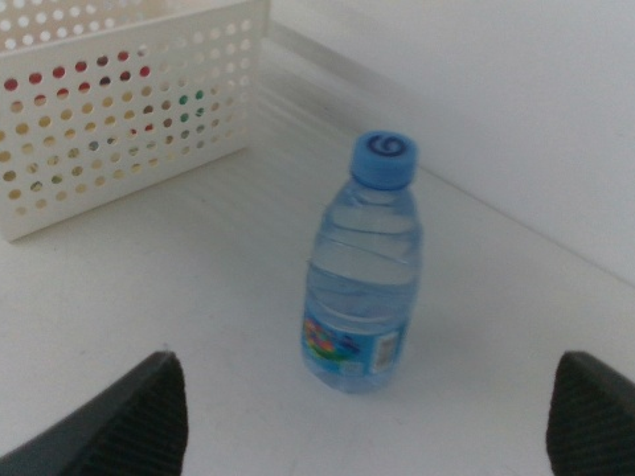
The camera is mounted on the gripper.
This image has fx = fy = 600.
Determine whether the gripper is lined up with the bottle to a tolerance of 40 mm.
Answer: No
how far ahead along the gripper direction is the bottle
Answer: 181 mm
